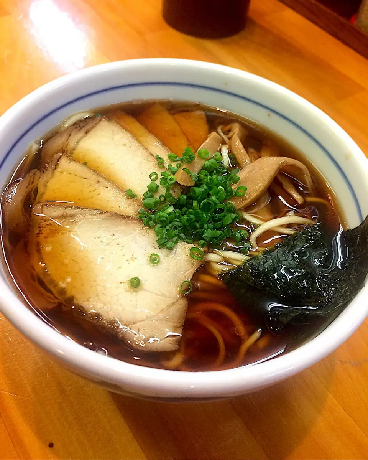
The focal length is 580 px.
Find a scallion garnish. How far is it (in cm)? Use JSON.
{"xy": [194, 205], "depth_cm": 31.2}
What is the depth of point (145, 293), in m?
0.287
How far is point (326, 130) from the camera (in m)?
0.324
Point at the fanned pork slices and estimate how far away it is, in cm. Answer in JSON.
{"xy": [109, 269], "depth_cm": 29.0}
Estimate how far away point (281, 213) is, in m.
0.341
